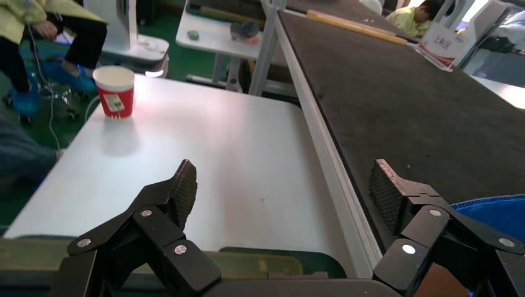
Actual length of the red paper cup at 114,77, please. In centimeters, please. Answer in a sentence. Taking its longest dimension, the red paper cup at 114,77 measures about 12.1 cm.
